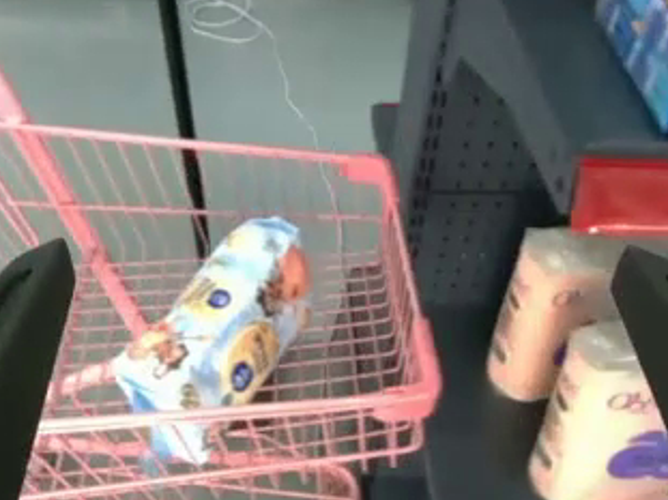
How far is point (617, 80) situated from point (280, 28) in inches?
85.69

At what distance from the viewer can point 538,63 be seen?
0.451 meters

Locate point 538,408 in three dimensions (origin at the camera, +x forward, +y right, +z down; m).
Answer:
(0.768, 0.216, 0.171)

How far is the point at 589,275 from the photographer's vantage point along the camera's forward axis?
2.178 ft

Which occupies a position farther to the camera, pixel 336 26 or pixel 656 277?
pixel 336 26

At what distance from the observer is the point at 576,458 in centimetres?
63.4

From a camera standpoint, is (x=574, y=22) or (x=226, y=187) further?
(x=226, y=187)

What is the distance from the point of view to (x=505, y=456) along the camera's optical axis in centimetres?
72.5

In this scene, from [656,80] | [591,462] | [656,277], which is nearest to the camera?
[656,277]

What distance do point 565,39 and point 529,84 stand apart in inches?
2.11

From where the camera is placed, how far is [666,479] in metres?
0.649

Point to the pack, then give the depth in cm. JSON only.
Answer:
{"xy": [222, 331], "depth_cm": 59.9}

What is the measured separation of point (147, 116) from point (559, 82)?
1812mm

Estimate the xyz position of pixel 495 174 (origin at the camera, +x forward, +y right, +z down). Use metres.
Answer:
(0.748, 0.162, -0.076)

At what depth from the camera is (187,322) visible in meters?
0.600

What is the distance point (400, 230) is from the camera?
65.7 cm

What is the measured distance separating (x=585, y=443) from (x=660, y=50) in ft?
1.160

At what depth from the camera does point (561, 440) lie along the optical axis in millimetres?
638
